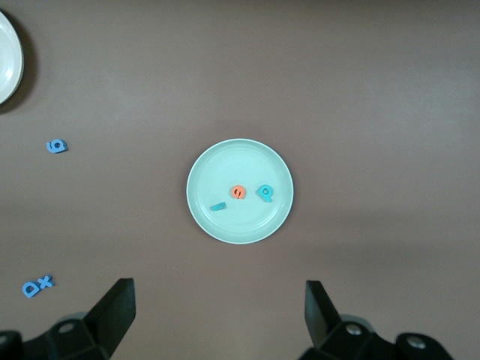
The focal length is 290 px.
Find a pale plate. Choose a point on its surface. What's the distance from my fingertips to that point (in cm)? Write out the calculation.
Where the fingertips would meet: at (222, 286), depth ~ 16.4 cm
Pale plate: at (245, 163), depth ~ 55.2 cm
Forward = object depth - fingertip depth = 55.2 - 16.4 = 38.8 cm
Right of the fingertips ~ 1.8 cm
Down from the fingertips ~ -9.4 cm
Straight-line distance = sqrt(forward**2 + right**2 + down**2) = sqrt(38.8**2 + 1.8**2 + (-9.4)**2) = 40.0 cm
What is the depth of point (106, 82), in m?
0.54
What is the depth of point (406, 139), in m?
0.55
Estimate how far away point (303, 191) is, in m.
0.56
